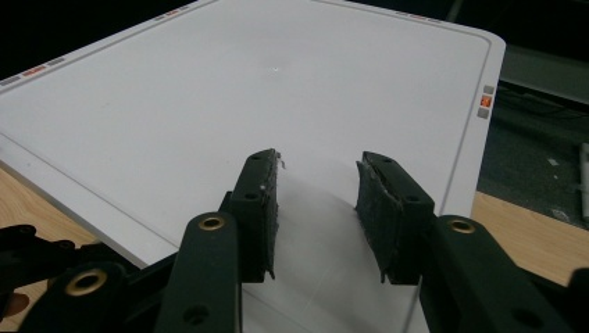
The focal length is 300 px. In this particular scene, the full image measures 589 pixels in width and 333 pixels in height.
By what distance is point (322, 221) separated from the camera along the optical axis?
0.341 ft

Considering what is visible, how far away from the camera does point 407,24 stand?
0.241m

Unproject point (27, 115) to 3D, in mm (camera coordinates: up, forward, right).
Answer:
(26, 153, -136)

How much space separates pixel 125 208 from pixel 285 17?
20.1cm

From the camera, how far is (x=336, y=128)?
15.2cm

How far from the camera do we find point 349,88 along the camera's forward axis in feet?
0.582

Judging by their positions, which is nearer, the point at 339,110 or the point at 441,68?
the point at 339,110

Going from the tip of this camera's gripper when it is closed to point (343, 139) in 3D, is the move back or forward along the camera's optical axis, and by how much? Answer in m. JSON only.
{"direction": "forward", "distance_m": 0.034}

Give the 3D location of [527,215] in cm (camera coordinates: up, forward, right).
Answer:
(-5.3, 32.0, 24.9)

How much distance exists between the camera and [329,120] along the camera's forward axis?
0.156m

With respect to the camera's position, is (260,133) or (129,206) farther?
(260,133)

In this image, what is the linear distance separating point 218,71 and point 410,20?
0.541 feet

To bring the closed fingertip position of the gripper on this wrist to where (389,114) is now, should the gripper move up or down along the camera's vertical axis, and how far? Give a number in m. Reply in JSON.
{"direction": "up", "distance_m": 0.034}

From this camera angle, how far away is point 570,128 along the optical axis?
4.754 ft

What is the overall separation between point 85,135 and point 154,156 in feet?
0.130

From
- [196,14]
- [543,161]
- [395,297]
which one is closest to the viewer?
[395,297]

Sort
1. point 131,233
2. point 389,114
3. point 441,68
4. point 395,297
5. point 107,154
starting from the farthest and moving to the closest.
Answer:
point 441,68
point 389,114
point 107,154
point 131,233
point 395,297

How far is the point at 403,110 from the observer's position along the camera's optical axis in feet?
0.533

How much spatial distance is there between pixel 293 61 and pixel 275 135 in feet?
0.242

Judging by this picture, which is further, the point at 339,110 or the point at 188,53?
the point at 188,53

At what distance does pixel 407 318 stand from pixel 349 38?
196 millimetres

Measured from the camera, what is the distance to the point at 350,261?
0.300 feet

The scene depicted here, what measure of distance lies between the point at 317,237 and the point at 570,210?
1.422 metres

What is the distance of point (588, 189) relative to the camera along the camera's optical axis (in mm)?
1136

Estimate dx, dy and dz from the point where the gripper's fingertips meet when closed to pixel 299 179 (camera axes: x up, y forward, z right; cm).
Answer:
(0.1, 1.6, -0.7)

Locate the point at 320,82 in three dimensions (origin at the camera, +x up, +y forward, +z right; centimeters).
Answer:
(5.0, 18.1, 1.6)

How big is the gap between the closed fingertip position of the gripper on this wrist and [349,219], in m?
0.020
